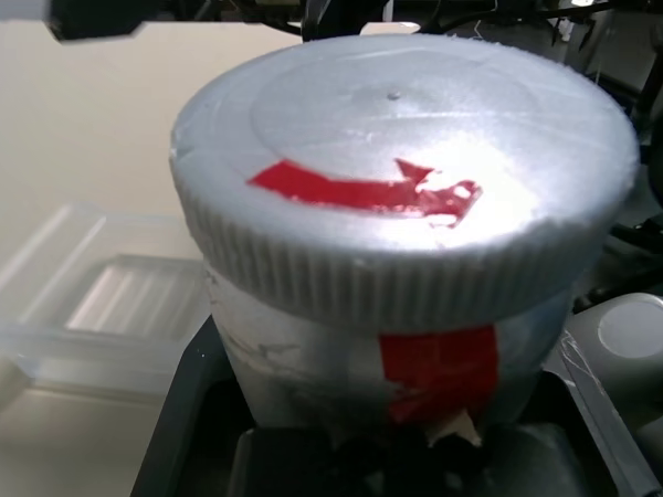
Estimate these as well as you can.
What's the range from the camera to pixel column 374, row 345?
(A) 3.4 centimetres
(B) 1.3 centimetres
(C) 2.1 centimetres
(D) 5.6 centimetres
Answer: D
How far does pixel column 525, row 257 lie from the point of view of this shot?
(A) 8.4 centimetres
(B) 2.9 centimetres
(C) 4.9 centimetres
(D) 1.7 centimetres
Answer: C
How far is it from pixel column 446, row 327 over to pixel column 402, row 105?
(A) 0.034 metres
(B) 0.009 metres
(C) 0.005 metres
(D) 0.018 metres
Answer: A
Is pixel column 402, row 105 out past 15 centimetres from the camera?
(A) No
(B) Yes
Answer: A
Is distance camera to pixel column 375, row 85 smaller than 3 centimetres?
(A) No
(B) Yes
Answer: A
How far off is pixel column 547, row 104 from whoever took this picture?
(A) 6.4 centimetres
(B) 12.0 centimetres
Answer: A
